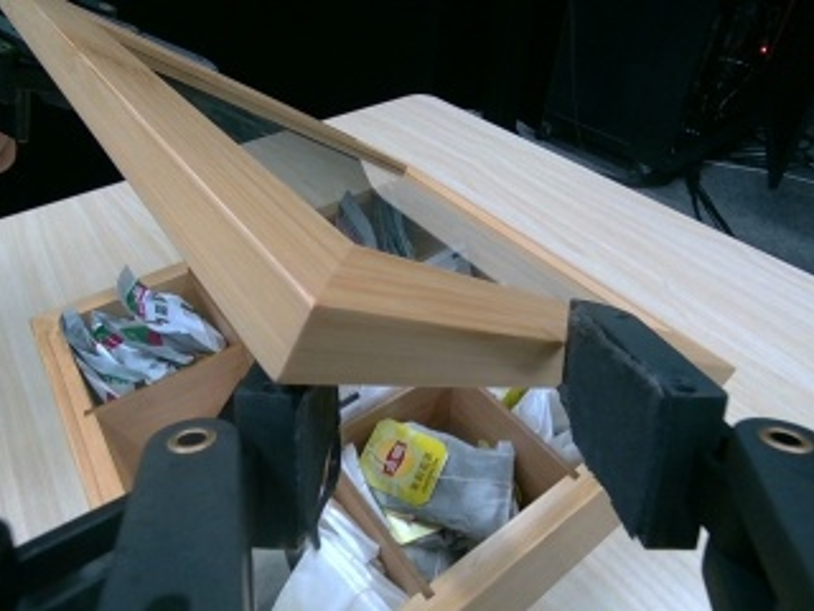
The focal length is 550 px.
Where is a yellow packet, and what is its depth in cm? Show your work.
Pixel: (403, 462)
Edges: (368, 447), (438, 477)
Size in the image = √((438 − 368)² + (477 − 447)²) = 76 px
Physical size ≈ 3.1 cm
Distance = focal length × physical size / size in the image = 550 × 3.1 / 76 = 22.4 cm
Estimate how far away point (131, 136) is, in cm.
10.3
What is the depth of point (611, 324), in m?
0.09
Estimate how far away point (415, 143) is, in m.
0.58
